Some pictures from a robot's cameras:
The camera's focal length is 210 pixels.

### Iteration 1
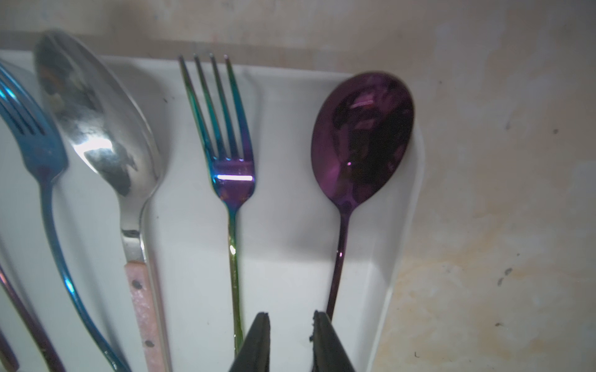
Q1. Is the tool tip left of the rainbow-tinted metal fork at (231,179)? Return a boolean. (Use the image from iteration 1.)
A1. False

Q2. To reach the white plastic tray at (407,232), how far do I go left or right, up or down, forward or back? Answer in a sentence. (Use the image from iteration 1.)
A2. My fingers reach the white plastic tray at (407,232) once I move 53 mm to the right, 21 mm up and 27 mm forward.


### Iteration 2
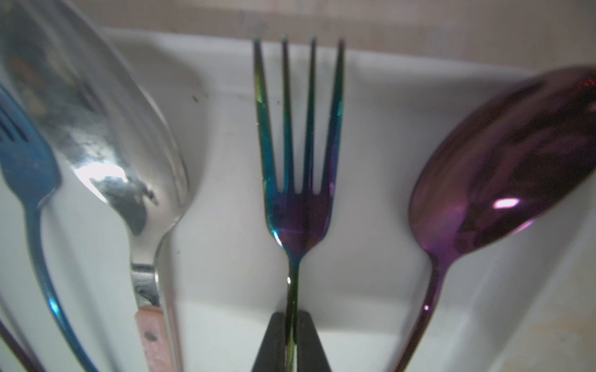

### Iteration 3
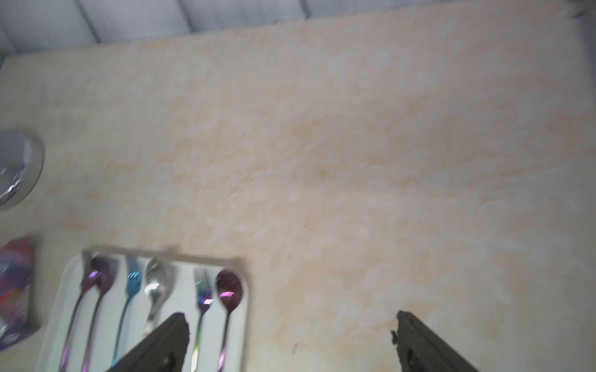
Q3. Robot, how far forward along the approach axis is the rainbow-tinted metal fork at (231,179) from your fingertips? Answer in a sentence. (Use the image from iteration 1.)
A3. The fingertips would draw level with the rainbow-tinted metal fork at (231,179) after a forward move of 29 mm.

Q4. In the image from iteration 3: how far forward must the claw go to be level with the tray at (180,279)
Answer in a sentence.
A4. The fingertips would draw level with the tray at (180,279) after a forward move of 155 mm.

